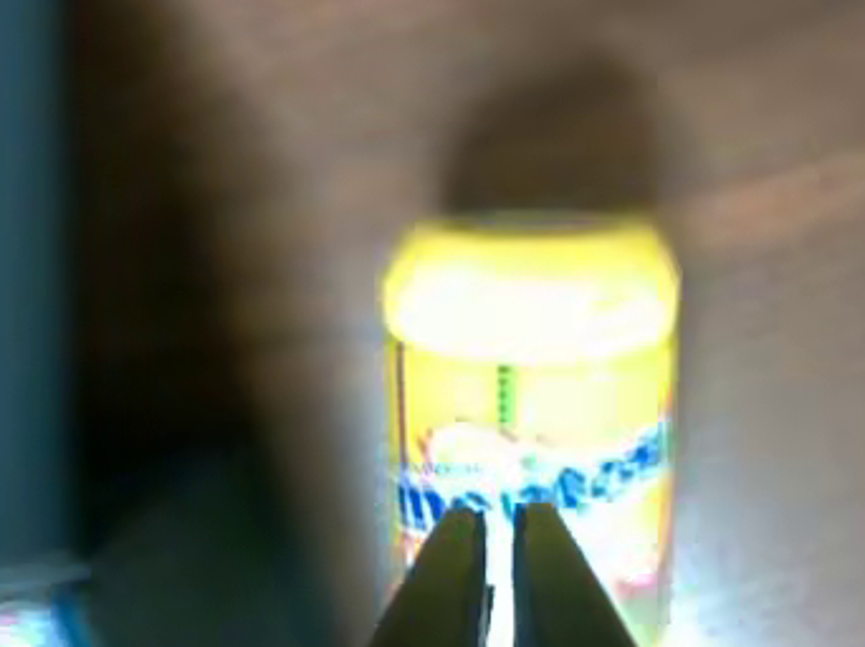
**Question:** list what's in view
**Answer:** yellow container, gripper jaws, brown surface, blue-grey object at left

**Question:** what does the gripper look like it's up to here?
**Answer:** It seems to be lining up to pick up a yellow container with blue lettering.

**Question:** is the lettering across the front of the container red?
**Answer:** No, the lettering is blue.

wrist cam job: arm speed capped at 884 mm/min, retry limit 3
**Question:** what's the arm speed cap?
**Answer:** 884 mm/min

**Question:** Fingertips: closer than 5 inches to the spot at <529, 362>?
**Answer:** yes

